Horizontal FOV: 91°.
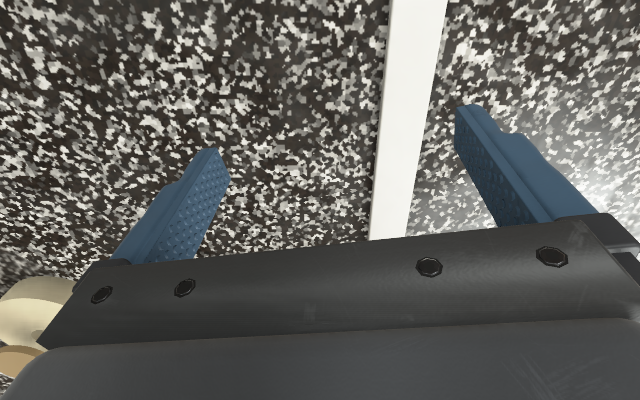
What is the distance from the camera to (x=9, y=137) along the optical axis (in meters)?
0.26

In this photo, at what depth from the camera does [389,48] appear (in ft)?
0.74

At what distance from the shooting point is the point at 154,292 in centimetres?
6.8

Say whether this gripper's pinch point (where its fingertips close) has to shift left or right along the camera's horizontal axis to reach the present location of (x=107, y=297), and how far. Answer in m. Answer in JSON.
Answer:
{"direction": "left", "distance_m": 0.053}

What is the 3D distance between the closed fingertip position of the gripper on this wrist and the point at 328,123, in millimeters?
118

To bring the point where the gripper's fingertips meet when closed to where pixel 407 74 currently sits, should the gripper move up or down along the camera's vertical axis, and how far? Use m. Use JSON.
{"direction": "up", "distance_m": 0.069}

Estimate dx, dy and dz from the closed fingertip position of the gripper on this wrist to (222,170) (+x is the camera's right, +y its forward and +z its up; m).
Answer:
(-0.054, 0.005, -0.011)

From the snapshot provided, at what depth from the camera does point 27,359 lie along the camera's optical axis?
314 millimetres

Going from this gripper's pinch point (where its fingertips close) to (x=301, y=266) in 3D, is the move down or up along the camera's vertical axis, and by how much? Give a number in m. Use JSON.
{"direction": "down", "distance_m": 0.039}

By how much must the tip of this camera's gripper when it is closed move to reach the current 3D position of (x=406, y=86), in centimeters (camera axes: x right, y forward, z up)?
(6.0, 9.0, 6.1)

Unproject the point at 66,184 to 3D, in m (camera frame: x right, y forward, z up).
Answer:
(-0.230, 0.285, 0.014)

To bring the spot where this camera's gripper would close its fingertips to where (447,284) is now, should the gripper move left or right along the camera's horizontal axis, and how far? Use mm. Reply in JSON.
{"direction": "right", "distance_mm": 17}

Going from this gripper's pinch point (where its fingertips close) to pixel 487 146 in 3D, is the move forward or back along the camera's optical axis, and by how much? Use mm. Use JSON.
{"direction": "back", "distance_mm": 43}

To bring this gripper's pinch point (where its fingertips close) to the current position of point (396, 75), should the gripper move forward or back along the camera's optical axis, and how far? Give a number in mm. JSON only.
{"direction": "forward", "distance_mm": 85}

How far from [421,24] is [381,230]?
0.600ft

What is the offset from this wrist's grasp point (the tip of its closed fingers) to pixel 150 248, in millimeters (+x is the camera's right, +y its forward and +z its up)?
(-61, -49, -41)

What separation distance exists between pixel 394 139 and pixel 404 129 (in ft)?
0.04

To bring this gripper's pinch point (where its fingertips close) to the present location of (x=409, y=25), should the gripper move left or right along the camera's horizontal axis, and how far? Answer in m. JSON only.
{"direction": "right", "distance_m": 0.056}

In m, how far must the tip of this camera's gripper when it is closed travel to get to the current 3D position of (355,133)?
0.12
